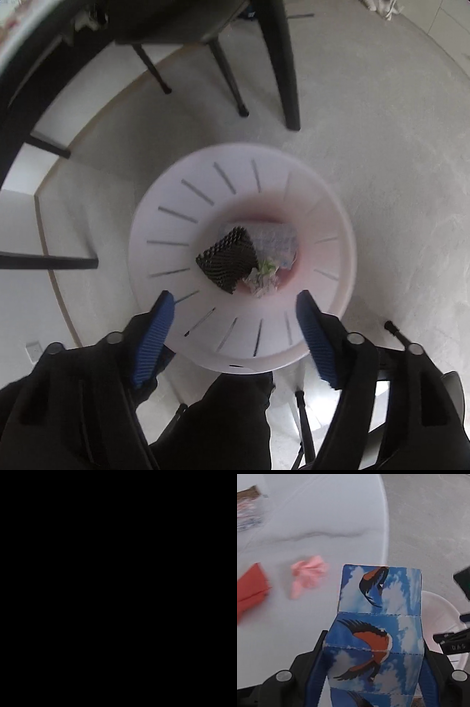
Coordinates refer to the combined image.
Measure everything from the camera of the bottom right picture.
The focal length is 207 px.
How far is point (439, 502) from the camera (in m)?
1.364
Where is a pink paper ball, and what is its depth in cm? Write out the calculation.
Location: (307, 575)
Opposite edges: (297, 561), (313, 587)
Apparent size = sqrt((313 - 297)^2 + (587 - 561)^2) = 31 px
True size: about 3.7 cm
Distance = focal length * true size / apparent size = 207 * 3.7 / 31 = 24.7 cm
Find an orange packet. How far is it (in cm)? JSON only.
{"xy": [244, 595], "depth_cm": 21.8}
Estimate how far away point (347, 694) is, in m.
0.108
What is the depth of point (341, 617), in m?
0.112
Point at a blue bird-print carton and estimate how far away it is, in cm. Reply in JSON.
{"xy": [377, 638], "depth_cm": 10.0}
